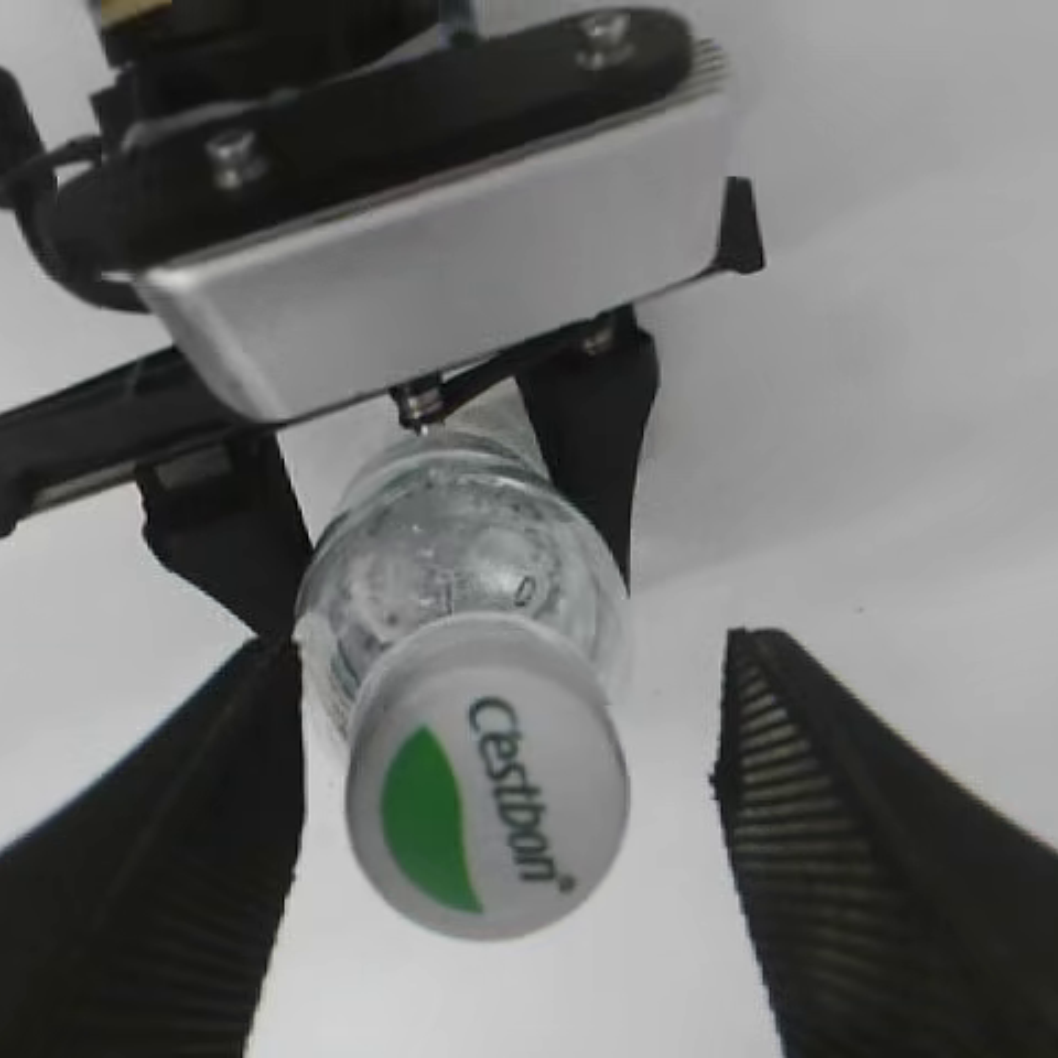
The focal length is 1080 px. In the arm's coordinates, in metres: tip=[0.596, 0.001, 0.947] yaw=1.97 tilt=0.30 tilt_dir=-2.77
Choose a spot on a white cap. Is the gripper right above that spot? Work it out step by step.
White cap: pixel (486, 805)
Going straight down, the gripper lands at: (519, 715)
Gap right in the image ≈ -0.004 m
Gap up in the image ≈ -0.006 m
Image right, in the arm's axes = (cos(yaw), sin(yaw)) = (cos(1.97), sin(1.97)) = (-0.389, 0.921)
Image up, in the arm's axes = (-sin(yaw), cos(yaw)) = (-0.921, -0.389)
Move = gap right · image right + gap up · image up = -0.004 · (-0.389, 0.921) + (-0.006) · (-0.921, -0.389) = (0.007, -0.001) m
New position = tip + move = (0.596, 0.001) + (0.007, -0.001) = (0.603, 0.000) m
Distance to move = √(0.007² + (-0.001)²) = 0.007 m
Lined up (within 0.02 m)? 0.007 < 0.02, so yes
